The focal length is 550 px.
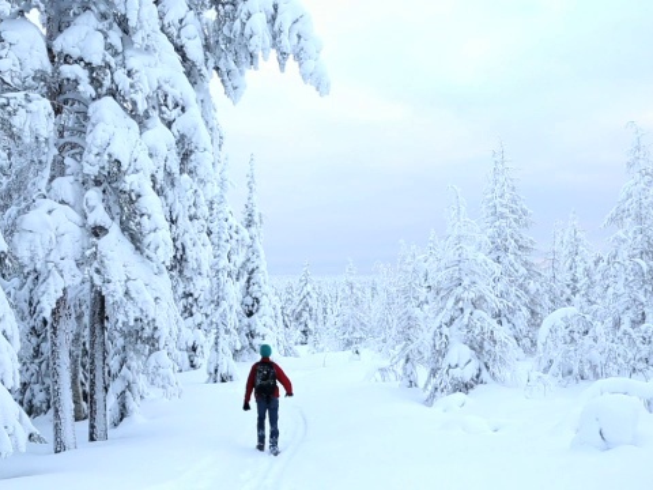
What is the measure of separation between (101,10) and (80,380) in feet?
37.8

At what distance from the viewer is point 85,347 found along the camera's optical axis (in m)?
18.1

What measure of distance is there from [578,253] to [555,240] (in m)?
6.16

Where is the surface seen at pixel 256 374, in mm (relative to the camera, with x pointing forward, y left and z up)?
(11132, 1412, -2624)

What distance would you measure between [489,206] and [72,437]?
26.6m

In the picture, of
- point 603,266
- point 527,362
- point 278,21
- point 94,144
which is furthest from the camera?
point 527,362

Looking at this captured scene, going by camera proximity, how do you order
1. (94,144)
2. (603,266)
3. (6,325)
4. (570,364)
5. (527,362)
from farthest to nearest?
(527,362) > (603,266) > (570,364) > (94,144) > (6,325)

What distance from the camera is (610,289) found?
930 inches

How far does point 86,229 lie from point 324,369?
1202 inches

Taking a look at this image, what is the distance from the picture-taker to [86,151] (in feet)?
34.9

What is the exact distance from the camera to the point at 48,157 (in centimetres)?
1092

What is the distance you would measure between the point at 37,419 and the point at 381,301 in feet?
159

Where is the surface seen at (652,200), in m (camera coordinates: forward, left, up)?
(23.26, -13.94, 1.89)

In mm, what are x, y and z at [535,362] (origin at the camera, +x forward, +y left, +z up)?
(20394, -7805, -4400)

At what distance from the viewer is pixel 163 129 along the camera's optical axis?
11.6m

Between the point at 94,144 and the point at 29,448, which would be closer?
the point at 94,144

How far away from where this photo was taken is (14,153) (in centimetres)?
1308

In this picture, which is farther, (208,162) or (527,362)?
(527,362)

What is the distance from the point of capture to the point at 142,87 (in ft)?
36.5

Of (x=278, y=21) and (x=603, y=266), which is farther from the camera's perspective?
(x=603, y=266)

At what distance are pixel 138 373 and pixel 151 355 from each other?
191 centimetres

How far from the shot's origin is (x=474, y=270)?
19.9 meters

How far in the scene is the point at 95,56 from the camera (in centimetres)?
1071
